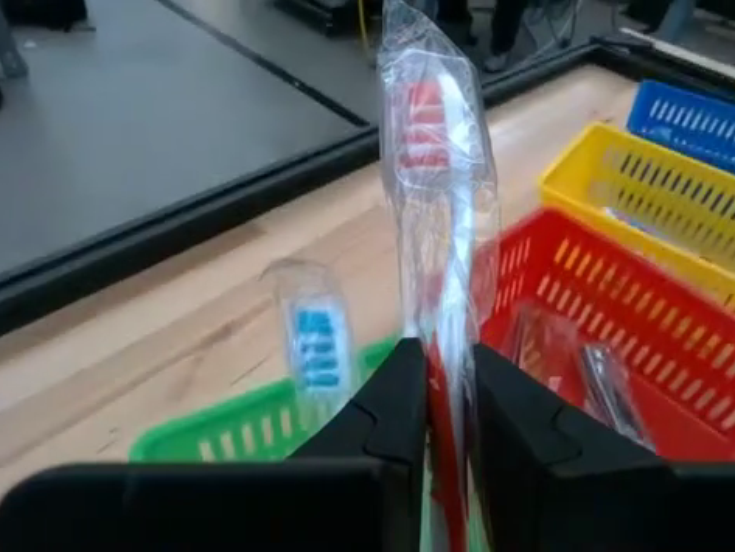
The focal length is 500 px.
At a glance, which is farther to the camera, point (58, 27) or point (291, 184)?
point (58, 27)

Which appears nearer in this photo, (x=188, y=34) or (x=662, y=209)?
(x=662, y=209)

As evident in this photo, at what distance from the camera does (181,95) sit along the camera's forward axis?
216.9 centimetres

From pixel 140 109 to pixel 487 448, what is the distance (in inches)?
89.84

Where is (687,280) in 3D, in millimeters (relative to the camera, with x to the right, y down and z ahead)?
(171, 2, 256)

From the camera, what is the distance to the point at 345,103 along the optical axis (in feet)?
7.420

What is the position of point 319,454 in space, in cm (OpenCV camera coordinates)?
(-0.6, 2.2, 6.2)

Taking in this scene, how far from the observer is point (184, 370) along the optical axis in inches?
9.59

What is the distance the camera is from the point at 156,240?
287 millimetres

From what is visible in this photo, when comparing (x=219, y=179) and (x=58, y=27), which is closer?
(x=219, y=179)

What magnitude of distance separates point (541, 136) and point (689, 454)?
303 mm

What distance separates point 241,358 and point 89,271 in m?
0.093

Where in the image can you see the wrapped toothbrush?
(432, 151)

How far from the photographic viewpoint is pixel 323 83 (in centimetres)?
239.6

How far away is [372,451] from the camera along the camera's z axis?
62 mm

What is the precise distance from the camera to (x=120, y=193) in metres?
1.670

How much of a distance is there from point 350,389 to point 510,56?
2.913 m

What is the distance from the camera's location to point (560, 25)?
2.485m
